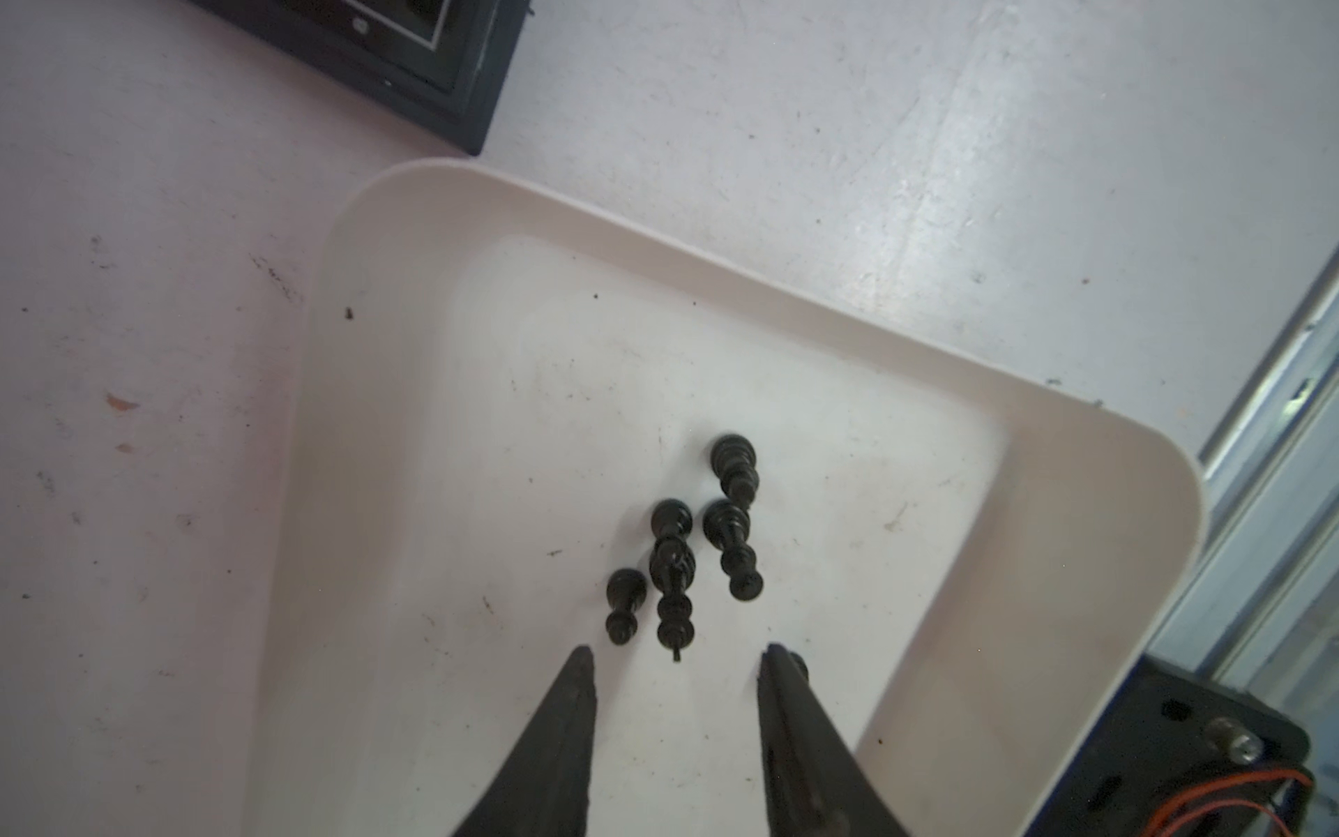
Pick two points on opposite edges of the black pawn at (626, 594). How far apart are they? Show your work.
Actual span ≈ 2.2 cm
Edges: (625, 643), (627, 568)
Span in the image = sqrt((627 - 625)^2 + (643 - 568)^2) = 75 px
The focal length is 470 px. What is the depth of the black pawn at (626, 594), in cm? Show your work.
Distance = focal length * actual span / span in the image = 470 * 2.2 / 75 = 13.8 cm
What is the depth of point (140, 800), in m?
0.163
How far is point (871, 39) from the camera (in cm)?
11.3
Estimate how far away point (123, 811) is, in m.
0.164
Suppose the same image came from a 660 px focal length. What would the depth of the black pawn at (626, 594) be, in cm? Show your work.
Distance = focal length * actual span / span in the image = 660 * 2.2 / 75 = 19.4 cm
